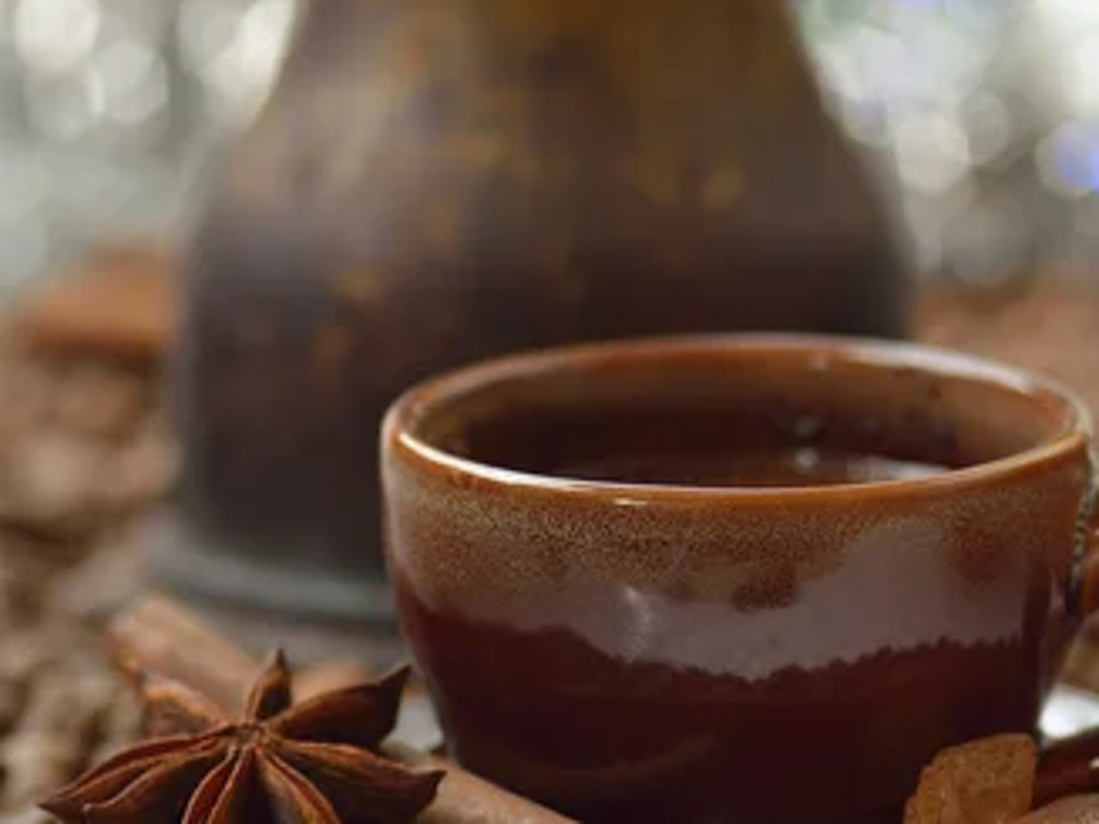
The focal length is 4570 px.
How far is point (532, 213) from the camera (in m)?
0.588
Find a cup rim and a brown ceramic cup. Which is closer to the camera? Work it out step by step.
Cup rim: pixel (724, 348), depth ≈ 50.3 cm
Brown ceramic cup: pixel (788, 586), depth ≈ 44.9 cm
Compare the depths: 44.9 < 50.3
Closer: brown ceramic cup
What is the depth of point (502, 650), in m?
0.461
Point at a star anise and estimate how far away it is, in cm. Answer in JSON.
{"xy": [253, 778], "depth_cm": 46.8}
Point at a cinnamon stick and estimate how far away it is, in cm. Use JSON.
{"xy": [458, 812], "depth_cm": 46.5}
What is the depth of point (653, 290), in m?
0.588
